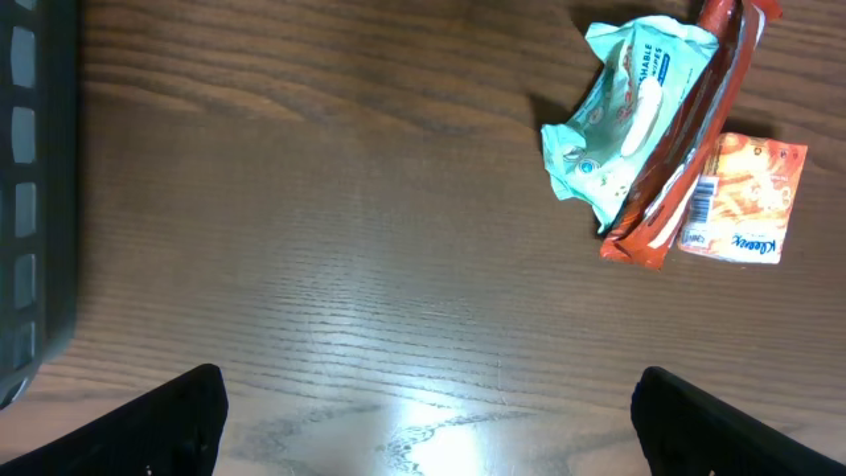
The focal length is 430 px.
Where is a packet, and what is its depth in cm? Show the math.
Location: (742, 200)
Endpoints: (727, 260), (757, 139)
Size in the image = sqrt((757 - 727)^2 + (260 - 139)^2) = 125 px
Real size ≈ 7.2 cm
Distance from the camera = focal length * real size / size in the image = 430 * 7.2 / 125 = 24.8 cm
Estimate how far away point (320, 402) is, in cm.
28.9
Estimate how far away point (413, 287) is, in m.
0.28
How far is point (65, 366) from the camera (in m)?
0.28
